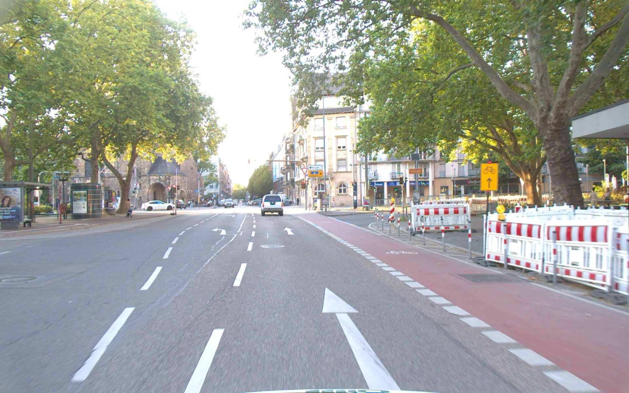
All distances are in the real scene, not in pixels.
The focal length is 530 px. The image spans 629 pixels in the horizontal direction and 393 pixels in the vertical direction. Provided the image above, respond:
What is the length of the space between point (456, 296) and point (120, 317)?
4.90 m

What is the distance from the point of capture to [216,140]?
194ft

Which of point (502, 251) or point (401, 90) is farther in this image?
point (401, 90)

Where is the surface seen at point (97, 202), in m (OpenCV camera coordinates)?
(-18.02, 0.72, 42.89)

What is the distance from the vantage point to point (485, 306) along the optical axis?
7.58m

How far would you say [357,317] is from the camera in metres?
6.81

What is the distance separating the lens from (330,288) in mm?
8820

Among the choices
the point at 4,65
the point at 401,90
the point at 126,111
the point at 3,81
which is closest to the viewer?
the point at 3,81

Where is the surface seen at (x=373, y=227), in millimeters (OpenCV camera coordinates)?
(2709, 1641, 26486)

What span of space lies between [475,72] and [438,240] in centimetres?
1084

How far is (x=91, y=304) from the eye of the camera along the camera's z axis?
297 inches

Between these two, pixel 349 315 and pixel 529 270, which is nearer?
pixel 349 315

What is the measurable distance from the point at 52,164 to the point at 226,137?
1770cm

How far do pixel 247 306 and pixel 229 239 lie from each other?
11451mm

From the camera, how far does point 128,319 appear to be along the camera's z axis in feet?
21.5

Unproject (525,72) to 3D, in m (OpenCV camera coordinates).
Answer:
(9.29, -5.18, 23.87)

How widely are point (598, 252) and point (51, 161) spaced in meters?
54.1

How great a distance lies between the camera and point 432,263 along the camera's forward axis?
12329 millimetres

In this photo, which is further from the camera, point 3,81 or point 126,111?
point 126,111

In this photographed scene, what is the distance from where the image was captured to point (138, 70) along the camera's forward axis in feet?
112

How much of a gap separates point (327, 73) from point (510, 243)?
12111mm

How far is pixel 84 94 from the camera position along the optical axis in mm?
32301

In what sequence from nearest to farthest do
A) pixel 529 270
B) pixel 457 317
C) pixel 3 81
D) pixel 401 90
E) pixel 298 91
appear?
1. pixel 457 317
2. pixel 529 270
3. pixel 298 91
4. pixel 3 81
5. pixel 401 90
